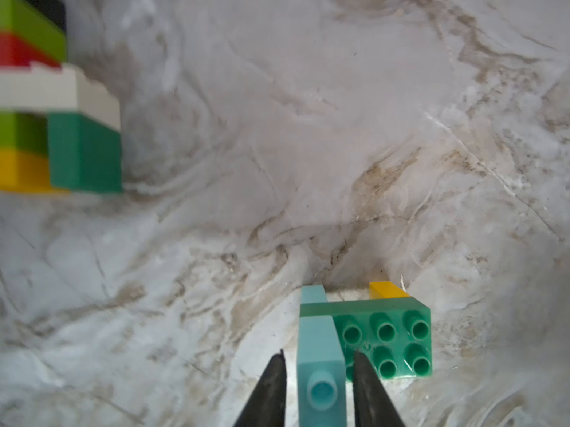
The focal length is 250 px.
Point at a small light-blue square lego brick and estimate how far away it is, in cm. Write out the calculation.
Pixel: (321, 357)
Endpoints: (297, 377), (345, 375)
Apparent size = √((345 − 297)² + (377 − 375)²) = 48 px
True size ≈ 1.5 cm
Depth = focal length × true size ÷ apparent size = 250 × 1.5 ÷ 48 = 7.8 cm
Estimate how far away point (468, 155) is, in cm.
18.0
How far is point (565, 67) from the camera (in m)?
0.184
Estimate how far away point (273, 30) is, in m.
0.172
